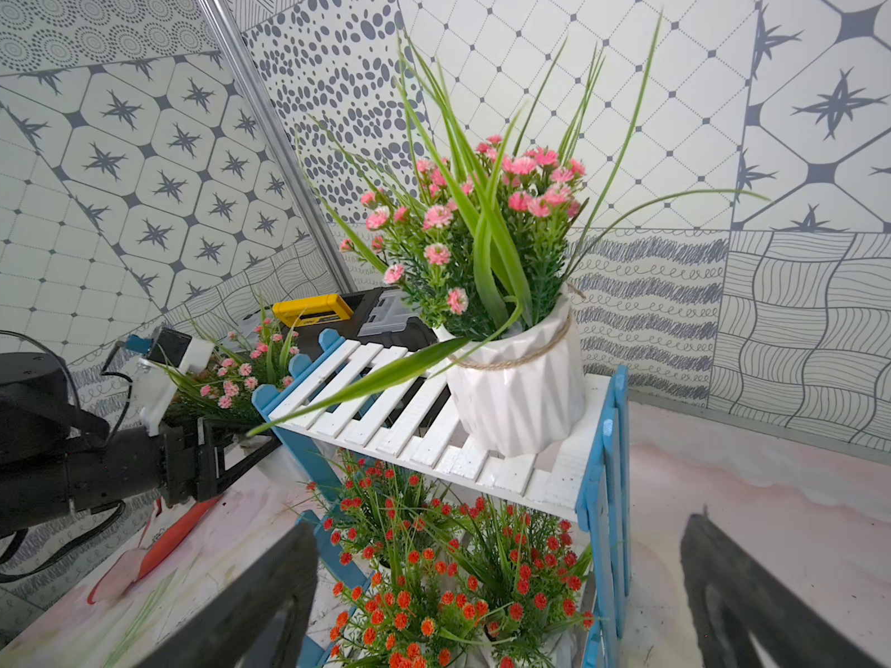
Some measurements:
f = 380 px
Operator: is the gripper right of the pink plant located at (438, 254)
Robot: yes
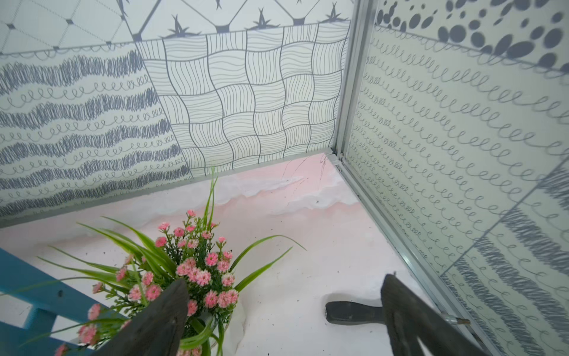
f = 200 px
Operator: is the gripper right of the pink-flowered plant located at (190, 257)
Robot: yes
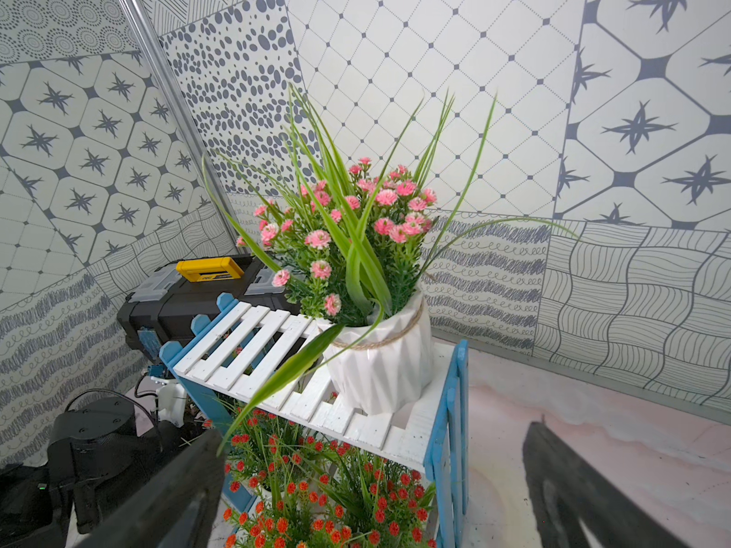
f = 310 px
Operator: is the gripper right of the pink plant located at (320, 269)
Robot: yes
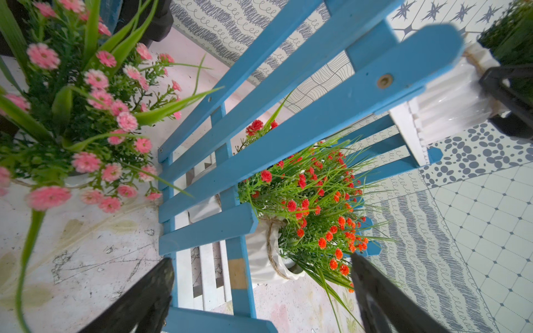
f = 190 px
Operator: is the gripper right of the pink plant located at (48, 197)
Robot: yes
